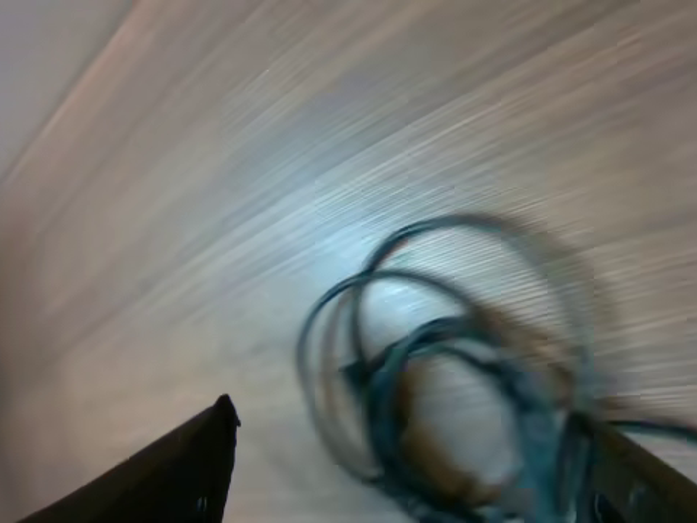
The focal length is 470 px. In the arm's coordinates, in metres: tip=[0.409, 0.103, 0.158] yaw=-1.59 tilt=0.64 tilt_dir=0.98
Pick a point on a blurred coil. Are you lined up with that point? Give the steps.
Blurred coil: at (452, 365)
Spot straight below the gripper: (580, 302)
Error right in the picture ≈ -0.071 m
Error up in the picture ≈ -0.045 m
Picture right, in the arm's axes = (cos(yaw), sin(yaw)) = (cos(-1.59), sin(-1.59)) = (-0.019, -1.000)
Picture up, in the arm's axes = (-sin(yaw), cos(yaw)) = (1.000, -0.019)
Move = error right × picture right + error up × picture up = -0.071 × (-0.019, -1.000) + (-0.045) × (1.000, -0.019) = (-0.044, 0.072) m
Goal = tip + move = (0.409, 0.103) + (-0.044, 0.072) = (0.365, 0.175) m
Distance to move = √((-0.044)² + 0.072²) = 0.084 m
Lined up (within 0.02 m)? 0.084 ≥ 0.02, so no
